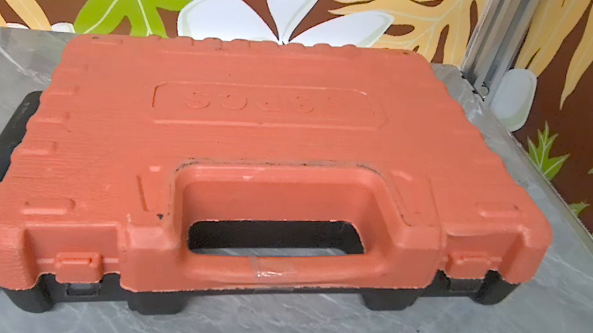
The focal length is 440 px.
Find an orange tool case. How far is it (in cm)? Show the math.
Location: (192, 146)
Edge pixels: (7, 172), (513, 180)
Apparent span = √((513 - 7)² + (180 - 172)²) = 506 px
True span ≈ 25.7 cm
Distance from the camera = focal length · true span / apparent span = 440 · 25.7 / 506 = 22.3 cm
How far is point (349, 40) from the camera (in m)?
0.487
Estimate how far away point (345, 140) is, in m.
0.246
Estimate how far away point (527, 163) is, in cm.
34.4
